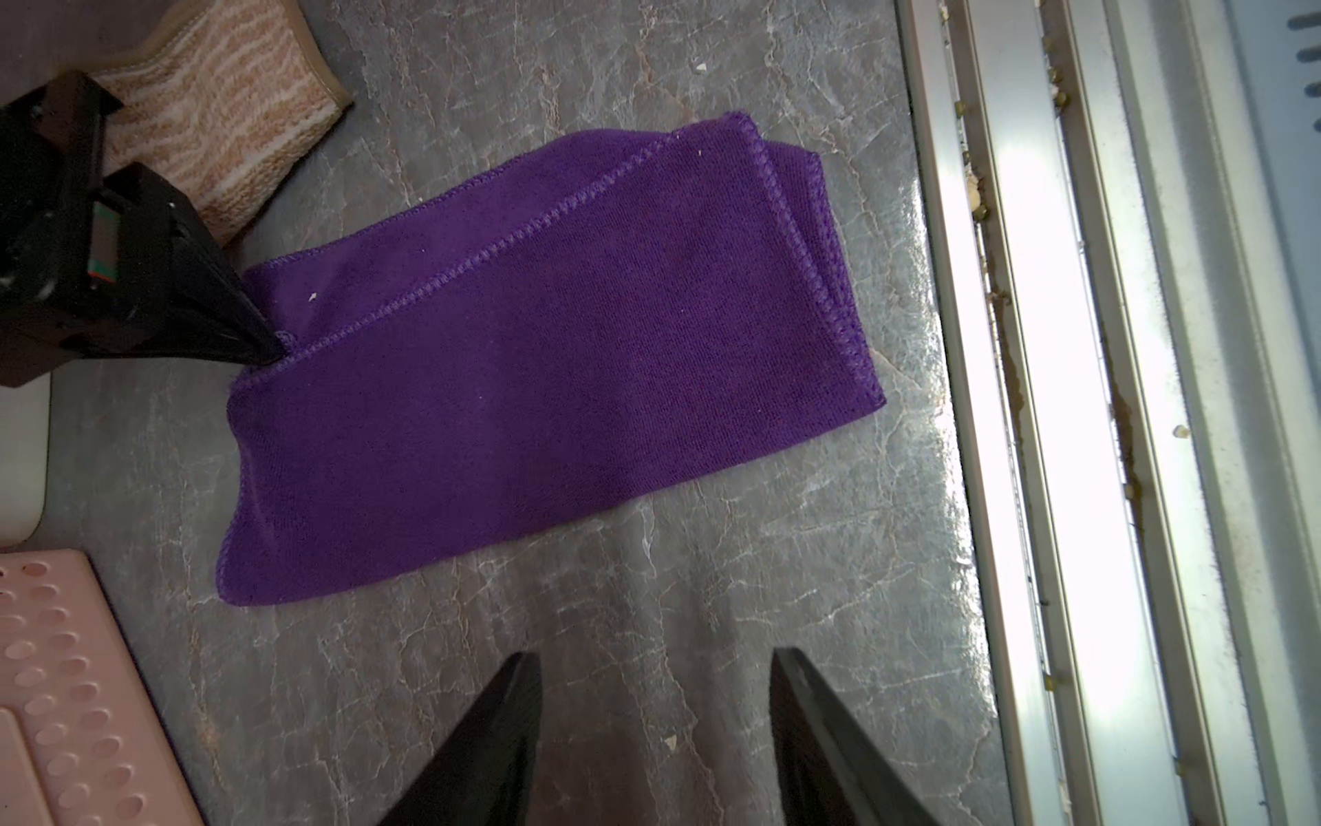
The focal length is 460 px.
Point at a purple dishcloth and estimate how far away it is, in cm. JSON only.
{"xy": [585, 334], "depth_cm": 19.7}
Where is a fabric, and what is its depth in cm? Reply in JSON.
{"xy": [231, 96], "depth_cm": 24.5}
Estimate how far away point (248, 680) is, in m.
0.231
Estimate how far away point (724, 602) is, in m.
0.174
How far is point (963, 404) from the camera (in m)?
0.160
